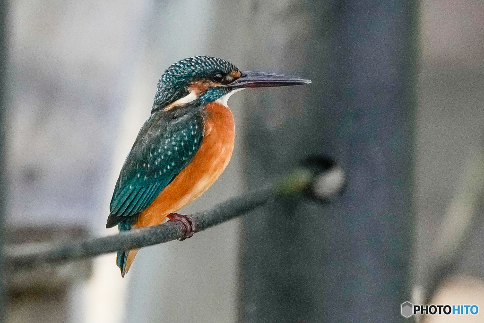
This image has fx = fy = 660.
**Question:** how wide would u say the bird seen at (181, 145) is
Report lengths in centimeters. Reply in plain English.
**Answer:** In reality, the bird seen at (181, 145) is 4.7 cm wide.

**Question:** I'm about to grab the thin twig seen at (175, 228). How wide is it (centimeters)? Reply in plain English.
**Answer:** The estimated width of the thin twig seen at (175, 228) is 1.0 cm.

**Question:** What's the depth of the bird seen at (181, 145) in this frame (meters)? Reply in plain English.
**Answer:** The depth of the bird seen at (181, 145) is 0.335 m.

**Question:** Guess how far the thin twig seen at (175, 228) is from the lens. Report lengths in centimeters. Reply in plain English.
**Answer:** The range from the camera to the thin twig seen at (175, 228) is 32.3 cm.

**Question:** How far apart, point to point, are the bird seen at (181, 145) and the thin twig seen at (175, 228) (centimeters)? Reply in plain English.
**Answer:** The thin twig seen at (175, 228) lies at a distance from the bird seen at (181, 145) of about 4.3 cm.

